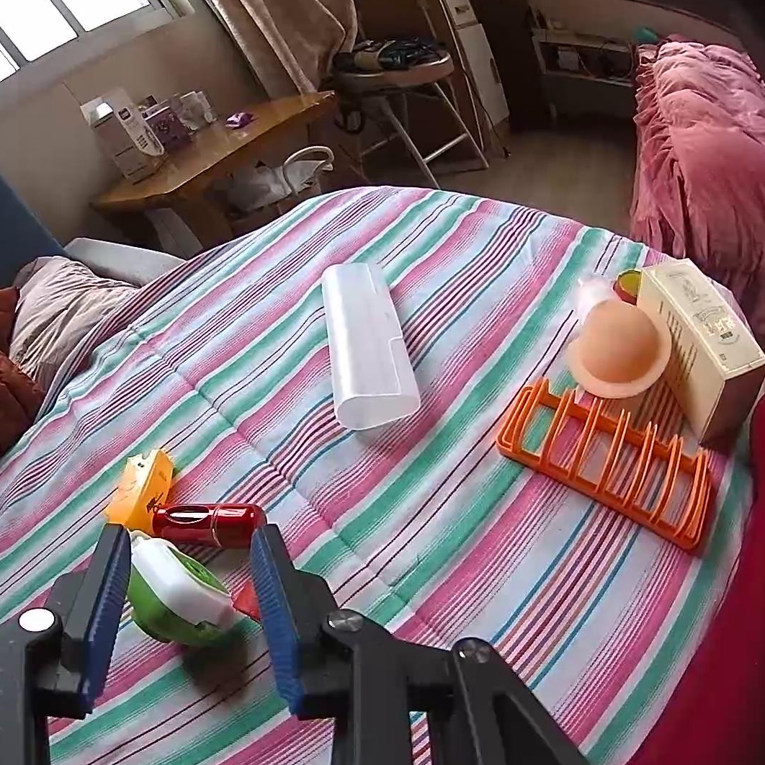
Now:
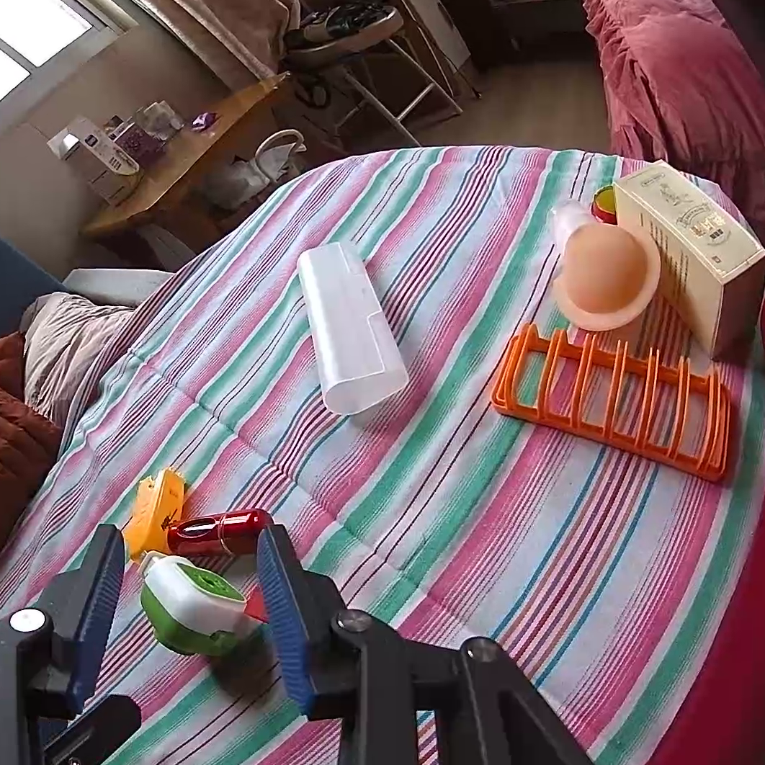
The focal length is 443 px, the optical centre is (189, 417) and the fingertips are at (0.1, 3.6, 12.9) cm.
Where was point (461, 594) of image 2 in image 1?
[448, 616]
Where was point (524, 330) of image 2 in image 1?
[538, 384]
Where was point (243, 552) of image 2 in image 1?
[231, 545]
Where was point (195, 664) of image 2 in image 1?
[166, 652]
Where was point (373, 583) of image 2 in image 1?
[363, 594]
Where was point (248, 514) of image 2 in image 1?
[245, 509]
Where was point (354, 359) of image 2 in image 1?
[371, 377]
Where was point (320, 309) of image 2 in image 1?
[342, 323]
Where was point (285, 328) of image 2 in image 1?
[299, 334]
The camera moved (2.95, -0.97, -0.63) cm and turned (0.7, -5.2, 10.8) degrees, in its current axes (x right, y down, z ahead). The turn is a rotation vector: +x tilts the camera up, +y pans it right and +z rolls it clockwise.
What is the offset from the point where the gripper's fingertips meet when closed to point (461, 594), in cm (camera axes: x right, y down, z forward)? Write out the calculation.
Same point in image 1: (448, 616)
Lens distortion: too large to triangulate
Depth ≈ 15.8 cm
Right of the camera ≈ 12.1 cm
Down from the camera ≈ 7.9 cm
Offset = (right, down, depth) − fingertips = (12.1, 7.9, 15.8) − (0.1, 3.6, 12.9) = (12.0, 4.3, 2.9) cm
Between the fingers? no
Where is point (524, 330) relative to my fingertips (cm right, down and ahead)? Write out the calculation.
Same point in image 1: (538, 384)
Lens distortion: too large to triangulate
Depth ≈ 19.0 cm
Right of the camera ≈ 18.6 cm
Down from the camera ≈ -4.8 cm
Offset = (right, down, depth) − fingertips = (18.6, -4.8, 19.0) − (0.1, 3.6, 12.9) = (18.5, -8.4, 6.1) cm
Between the fingers? no
